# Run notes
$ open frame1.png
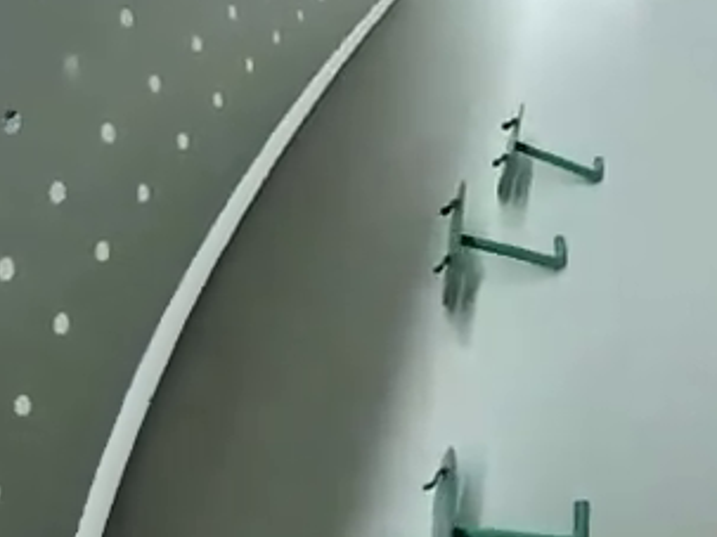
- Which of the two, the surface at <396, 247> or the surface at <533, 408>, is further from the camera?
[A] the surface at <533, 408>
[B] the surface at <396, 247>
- B
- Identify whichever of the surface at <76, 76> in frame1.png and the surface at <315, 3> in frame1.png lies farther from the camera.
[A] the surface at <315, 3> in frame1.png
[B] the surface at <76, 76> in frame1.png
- A
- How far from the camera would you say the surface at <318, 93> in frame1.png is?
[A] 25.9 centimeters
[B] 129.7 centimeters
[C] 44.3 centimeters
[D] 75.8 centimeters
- A
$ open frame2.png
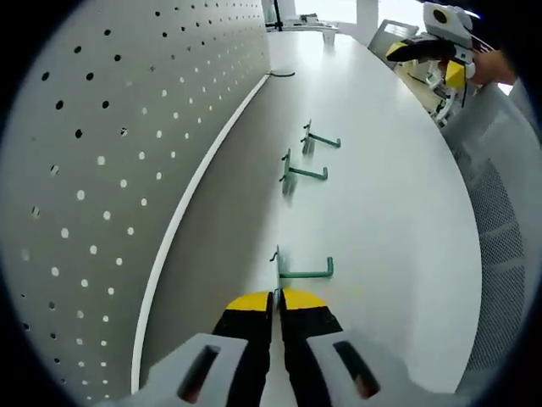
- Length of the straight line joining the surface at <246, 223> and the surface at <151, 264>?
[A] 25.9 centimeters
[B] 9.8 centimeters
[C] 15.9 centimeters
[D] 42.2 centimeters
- B
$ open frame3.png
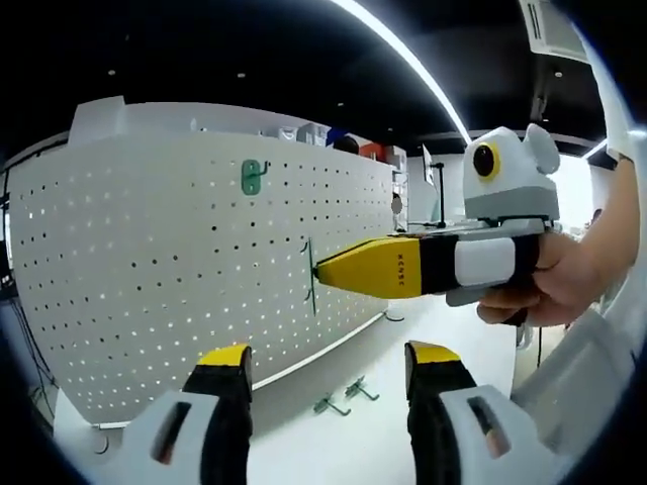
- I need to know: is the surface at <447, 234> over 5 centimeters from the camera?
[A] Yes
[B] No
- A
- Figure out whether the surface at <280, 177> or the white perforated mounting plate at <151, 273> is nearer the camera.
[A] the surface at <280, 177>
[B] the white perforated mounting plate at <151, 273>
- B
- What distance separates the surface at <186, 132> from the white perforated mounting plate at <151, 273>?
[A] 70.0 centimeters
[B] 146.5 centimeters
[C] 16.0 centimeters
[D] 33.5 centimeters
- C
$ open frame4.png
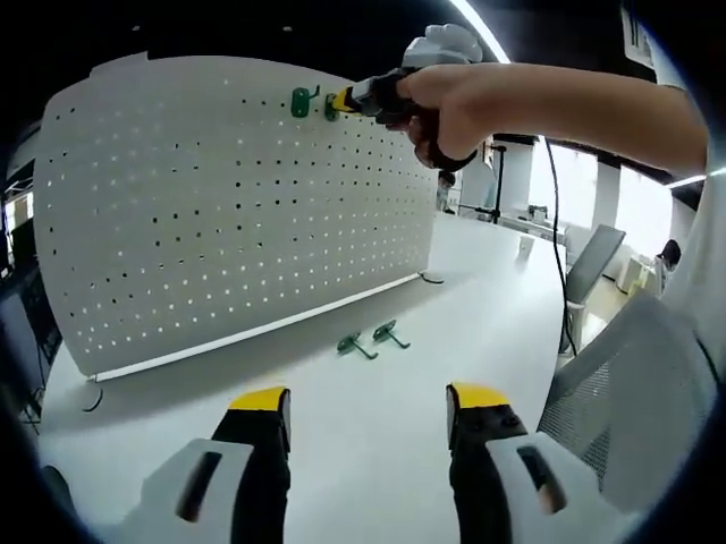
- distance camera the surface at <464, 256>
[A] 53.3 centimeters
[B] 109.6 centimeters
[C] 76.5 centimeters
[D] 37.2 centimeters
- C
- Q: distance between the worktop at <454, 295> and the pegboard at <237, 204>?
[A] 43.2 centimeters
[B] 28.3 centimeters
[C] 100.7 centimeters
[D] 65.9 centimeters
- A
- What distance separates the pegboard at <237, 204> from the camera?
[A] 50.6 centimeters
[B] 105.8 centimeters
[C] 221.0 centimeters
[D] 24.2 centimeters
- D
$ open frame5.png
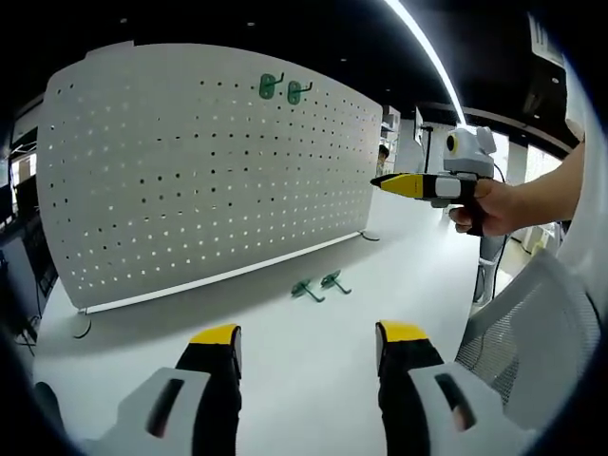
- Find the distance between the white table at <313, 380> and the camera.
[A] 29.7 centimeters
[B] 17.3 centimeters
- B
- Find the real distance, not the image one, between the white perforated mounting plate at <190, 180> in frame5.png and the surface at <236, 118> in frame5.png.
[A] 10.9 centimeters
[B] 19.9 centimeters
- A
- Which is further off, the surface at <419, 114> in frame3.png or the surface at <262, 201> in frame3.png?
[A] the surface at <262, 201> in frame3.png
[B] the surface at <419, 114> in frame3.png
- B
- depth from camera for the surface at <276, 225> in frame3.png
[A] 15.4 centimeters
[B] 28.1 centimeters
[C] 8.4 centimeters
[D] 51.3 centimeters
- B
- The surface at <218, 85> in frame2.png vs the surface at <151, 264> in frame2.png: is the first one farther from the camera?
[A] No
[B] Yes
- B
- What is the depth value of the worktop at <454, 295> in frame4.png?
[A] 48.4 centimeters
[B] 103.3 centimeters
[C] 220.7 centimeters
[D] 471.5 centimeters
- A
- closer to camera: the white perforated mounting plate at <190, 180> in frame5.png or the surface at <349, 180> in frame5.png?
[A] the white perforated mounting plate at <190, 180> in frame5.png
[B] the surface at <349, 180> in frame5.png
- A
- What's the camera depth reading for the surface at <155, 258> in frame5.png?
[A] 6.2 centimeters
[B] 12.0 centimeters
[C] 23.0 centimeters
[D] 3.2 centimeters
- C
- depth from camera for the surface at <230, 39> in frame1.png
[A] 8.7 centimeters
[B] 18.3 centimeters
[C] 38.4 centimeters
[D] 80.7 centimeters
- B
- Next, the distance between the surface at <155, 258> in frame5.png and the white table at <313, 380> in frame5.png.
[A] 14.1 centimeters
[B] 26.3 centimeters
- B
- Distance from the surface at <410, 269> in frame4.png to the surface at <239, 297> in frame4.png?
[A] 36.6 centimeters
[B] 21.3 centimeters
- A
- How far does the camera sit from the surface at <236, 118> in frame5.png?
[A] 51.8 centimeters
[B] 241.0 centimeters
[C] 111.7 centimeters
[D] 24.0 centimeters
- D
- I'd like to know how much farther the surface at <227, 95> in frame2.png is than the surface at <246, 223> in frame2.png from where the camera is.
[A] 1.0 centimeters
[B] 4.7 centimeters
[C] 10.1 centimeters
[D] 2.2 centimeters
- B
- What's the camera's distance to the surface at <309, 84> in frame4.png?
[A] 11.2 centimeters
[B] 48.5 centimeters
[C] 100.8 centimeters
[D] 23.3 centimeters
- D
